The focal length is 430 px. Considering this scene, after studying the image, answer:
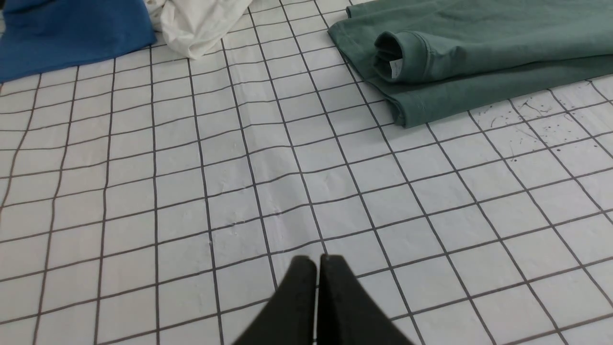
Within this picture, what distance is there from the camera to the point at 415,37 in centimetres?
44.8

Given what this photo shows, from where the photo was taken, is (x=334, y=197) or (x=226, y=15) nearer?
(x=334, y=197)

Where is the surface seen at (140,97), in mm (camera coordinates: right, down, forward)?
(-200, -96, 513)

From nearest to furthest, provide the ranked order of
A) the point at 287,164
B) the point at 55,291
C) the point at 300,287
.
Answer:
the point at 300,287 → the point at 55,291 → the point at 287,164

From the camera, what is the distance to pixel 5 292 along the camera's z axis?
1.186 feet

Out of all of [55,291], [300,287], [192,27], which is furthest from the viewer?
[192,27]

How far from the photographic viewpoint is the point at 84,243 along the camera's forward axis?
0.388 m

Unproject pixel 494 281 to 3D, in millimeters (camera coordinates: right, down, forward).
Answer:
(149, 83, 350)

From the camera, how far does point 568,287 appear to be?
34.4cm

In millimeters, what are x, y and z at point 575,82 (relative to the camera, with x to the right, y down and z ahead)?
(305, -109, 496)

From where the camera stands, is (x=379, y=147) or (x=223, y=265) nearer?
(x=223, y=265)

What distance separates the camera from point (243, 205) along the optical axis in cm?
40.7

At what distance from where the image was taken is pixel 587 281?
347 mm

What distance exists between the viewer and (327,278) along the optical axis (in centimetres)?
10.0

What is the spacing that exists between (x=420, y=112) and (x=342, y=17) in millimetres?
228

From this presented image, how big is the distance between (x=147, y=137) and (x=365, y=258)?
0.882 feet

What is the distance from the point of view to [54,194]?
42.5cm

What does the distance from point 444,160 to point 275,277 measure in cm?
20.5

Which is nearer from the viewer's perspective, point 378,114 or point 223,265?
point 223,265

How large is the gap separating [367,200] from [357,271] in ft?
0.243

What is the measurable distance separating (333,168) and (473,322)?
0.186 meters

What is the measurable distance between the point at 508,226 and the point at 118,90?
45.2cm

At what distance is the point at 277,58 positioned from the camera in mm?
550
